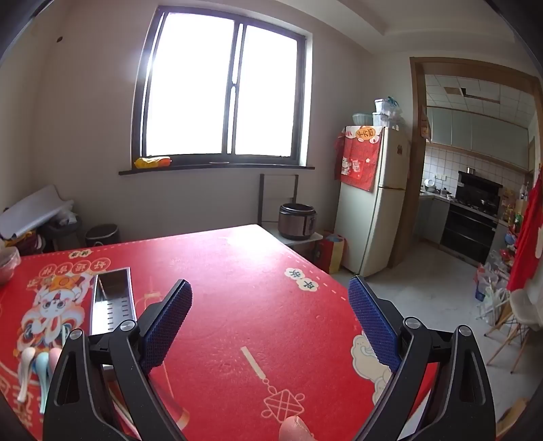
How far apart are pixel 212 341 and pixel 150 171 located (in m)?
1.210

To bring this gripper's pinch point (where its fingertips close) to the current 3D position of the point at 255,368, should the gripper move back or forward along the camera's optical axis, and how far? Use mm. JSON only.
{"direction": "forward", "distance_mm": 136}

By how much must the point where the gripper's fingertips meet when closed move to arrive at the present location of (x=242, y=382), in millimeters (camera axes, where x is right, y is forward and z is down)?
(-37, 109, 189)

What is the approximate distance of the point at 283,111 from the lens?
1.674 metres

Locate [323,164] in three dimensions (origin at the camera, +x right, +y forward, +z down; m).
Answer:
(0.536, 1.885, -0.587)

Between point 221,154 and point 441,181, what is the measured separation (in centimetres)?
360.4

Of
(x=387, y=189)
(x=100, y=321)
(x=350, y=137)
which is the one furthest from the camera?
(x=350, y=137)

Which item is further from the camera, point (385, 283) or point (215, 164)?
point (385, 283)

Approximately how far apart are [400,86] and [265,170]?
67.86 inches

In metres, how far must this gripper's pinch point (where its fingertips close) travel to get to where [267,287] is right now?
0.361

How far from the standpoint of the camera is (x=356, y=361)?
0.271m

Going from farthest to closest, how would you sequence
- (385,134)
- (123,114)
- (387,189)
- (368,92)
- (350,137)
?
(368,92) > (350,137) > (387,189) > (385,134) > (123,114)

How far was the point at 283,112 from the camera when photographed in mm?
1680

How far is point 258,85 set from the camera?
4.827 feet

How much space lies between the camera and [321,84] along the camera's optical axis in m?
1.602

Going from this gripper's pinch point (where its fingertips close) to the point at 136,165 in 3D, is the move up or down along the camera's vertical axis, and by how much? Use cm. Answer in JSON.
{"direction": "up", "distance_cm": 42.9}

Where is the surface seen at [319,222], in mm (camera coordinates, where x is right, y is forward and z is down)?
(522, 2077, -35)

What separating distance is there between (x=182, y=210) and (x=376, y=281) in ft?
5.917

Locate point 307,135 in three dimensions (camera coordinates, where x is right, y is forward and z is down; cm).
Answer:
(35.4, 171.9, -80.4)

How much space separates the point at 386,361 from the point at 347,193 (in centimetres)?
191.7

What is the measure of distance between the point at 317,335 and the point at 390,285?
1.781m

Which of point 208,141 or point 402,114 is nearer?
point 208,141

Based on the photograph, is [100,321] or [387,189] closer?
[100,321]

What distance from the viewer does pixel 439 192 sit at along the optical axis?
2.624 m

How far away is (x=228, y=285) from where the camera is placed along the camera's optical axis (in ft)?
1.541

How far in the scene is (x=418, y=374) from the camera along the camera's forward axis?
0.131 feet

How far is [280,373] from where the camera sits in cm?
25.8
